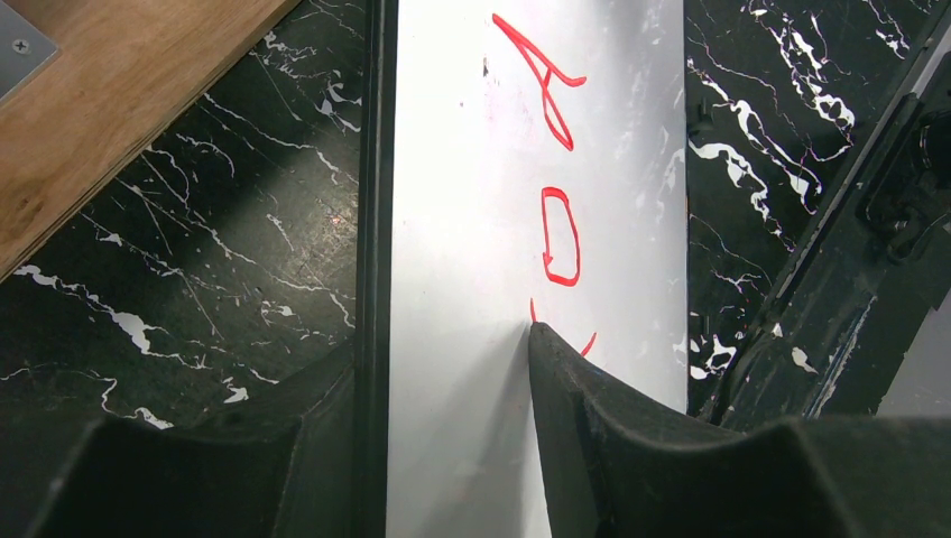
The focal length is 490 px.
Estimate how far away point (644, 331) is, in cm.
24.6
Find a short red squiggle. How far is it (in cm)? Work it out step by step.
Position in the image: (550, 193)
Opposite edges: (560, 189), (562, 284)
Apparent span = sqrt((562 - 560)**2 + (284 - 189)**2) = 95 px
Physical span ~ 3.3 cm
Depth = focal length * physical span / apparent span = 490 * 3.3 / 95 = 17.0 cm
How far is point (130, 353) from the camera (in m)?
0.273
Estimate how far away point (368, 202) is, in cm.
9.9
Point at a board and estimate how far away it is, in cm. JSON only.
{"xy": [147, 50], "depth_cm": 27.2}
